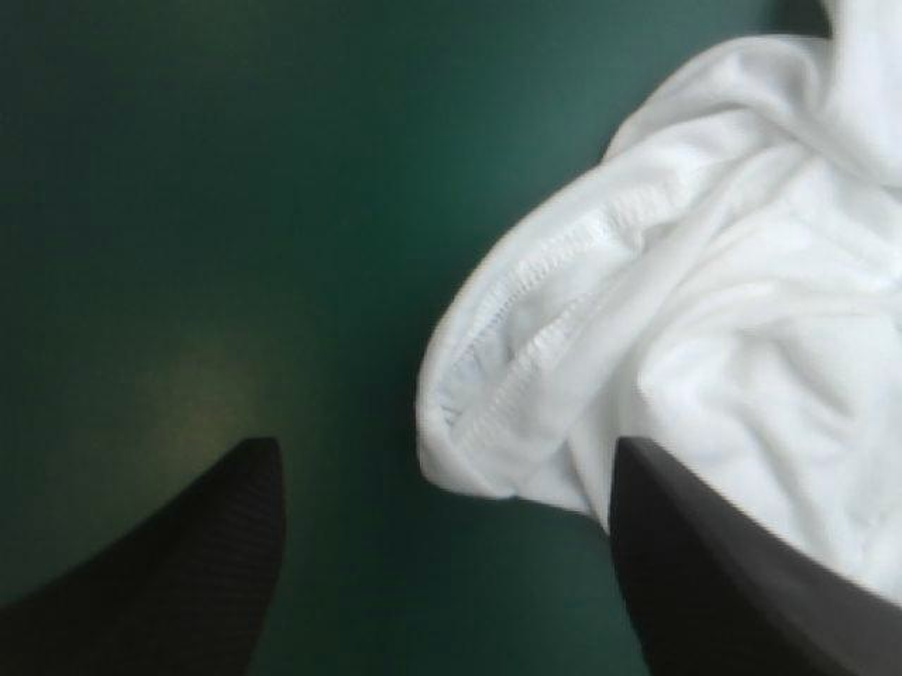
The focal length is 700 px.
For the fingers to line up with the T-shirt at <678, 310>, the hand should shift 5.2 centimetres right.
Counting only the direction the gripper points, the T-shirt at <678, 310> is ahead of the jaw tips by 4.7 centimetres.
